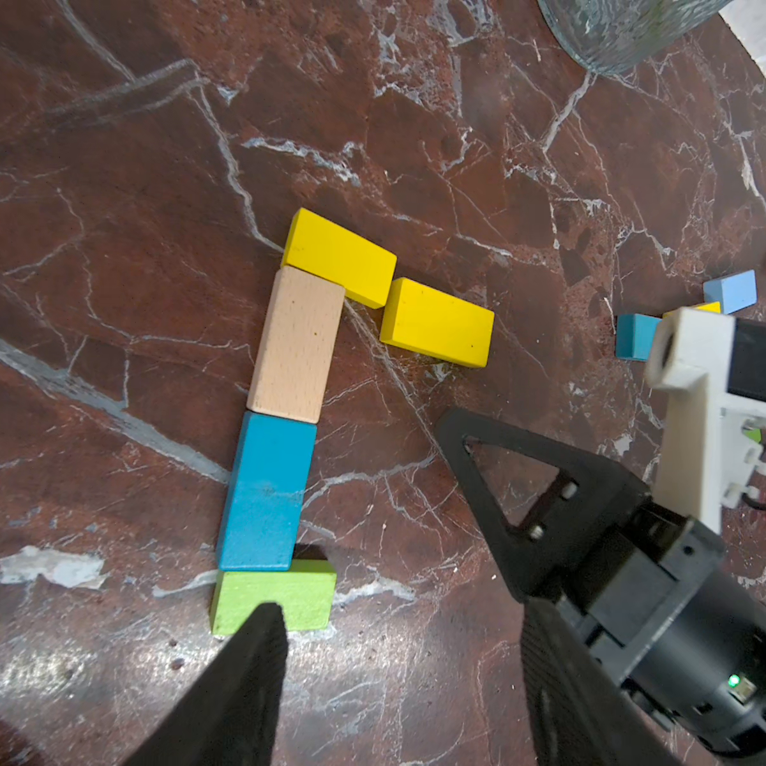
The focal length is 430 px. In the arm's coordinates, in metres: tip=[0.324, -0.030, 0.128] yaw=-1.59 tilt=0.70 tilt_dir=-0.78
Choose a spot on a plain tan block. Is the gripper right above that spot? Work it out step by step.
Plain tan block: at (306, 299)
Going straight down, the gripper lands at: (283, 511)
Offset right in the image ~ 0.009 m
Offset up in the image ~ 0.086 m
Image right, in the arm's axes = (cos(yaw), sin(yaw)) = (cos(-1.59), sin(-1.59)) = (-0.019, -1.000)
Image up, in the arm's axes = (-sin(yaw), cos(yaw)) = (1.000, -0.019)
Move = offset right * image right + offset up * image up = 0.009 * (-0.019, -1.000) + 0.086 * (1.000, -0.019) = (0.086, -0.011) m
Target = tip + move = (0.324, -0.030) + (0.086, -0.011) = (0.410, -0.041) m
Distance to move = sqrt(0.086**2 + (-0.011)**2) = 0.087 m
Lined up (within 0.02 m)? 0.087 >= 0.02, so no
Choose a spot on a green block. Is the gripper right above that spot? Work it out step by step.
Green block: at (298, 588)
Going straight down, the gripper lands at: (283, 511)
Offset right in the image ~ 0.008 m
Offset up in the image ~ -0.033 m
Image right, in the arm's axes = (cos(yaw), sin(yaw)) = (cos(-1.59), sin(-1.59)) = (-0.019, -1.000)
Image up, in the arm's axes = (-sin(yaw), cos(yaw)) = (1.000, -0.019)
Move = offset right * image right + offset up * image up = 0.008 * (-0.019, -1.000) + (-0.033) * (1.000, -0.019) = (-0.033, -0.007) m
Target = tip + move = (0.324, -0.030) + (-0.033, -0.007) = (0.291, -0.037) m
Distance to move = sqrt((-0.033)**2 + (-0.007)**2) = 0.034 m
Lined up (within 0.02 m)? 0.034 >= 0.02, so no
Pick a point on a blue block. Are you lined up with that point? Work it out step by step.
Blue block: at (260, 528)
Going straight down, the gripper lands at: (283, 511)
Offset right in the image ~ -0.009 m
Offset up in the image ~ -0.005 m
Image right, in the arm's axes = (cos(yaw), sin(yaw)) = (cos(-1.59), sin(-1.59)) = (-0.019, -1.000)
Image up, in the arm's axes = (-sin(yaw), cos(yaw)) = (1.000, -0.019)
Move = offset right * image right + offset up * image up = -0.009 * (-0.019, -1.000) + (-0.005) * (1.000, -0.019) = (-0.005, 0.009) m
Target = tip + move = (0.324, -0.030) + (-0.005, 0.009) = (0.319, -0.021) m
Distance to move = sqrt((-0.005)**2 + 0.009**2) = 0.010 m
Lined up (within 0.02 m)? 0.010 < 0.02, so yes
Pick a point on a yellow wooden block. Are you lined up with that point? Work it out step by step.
Yellow wooden block: at (323, 251)
Going straight down, the gripper lands at: (283, 511)
Offset right in the image ~ 0.018 m
Offset up in the image ~ 0.107 m
Image right, in the arm's axes = (cos(yaw), sin(yaw)) = (cos(-1.59), sin(-1.59)) = (-0.019, -1.000)
Image up, in the arm's axes = (-sin(yaw), cos(yaw)) = (1.000, -0.019)
Move = offset right * image right + offset up * image up = 0.018 * (-0.019, -1.000) + 0.107 * (1.000, -0.019) = (0.107, -0.020) m
Target = tip + move = (0.324, -0.030) + (0.107, -0.020) = (0.431, -0.050) m
Distance to move = sqrt(0.107**2 + (-0.020)**2) = 0.109 m
Lined up (within 0.02 m)? 0.109 >= 0.02, so no
